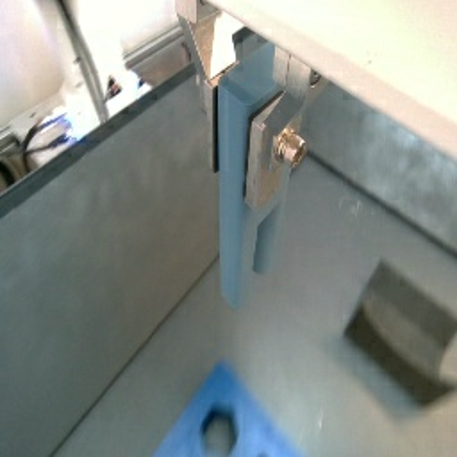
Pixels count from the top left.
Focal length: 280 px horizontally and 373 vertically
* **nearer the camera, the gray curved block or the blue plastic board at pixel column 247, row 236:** the blue plastic board
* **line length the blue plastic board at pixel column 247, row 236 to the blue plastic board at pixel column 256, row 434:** 22 cm
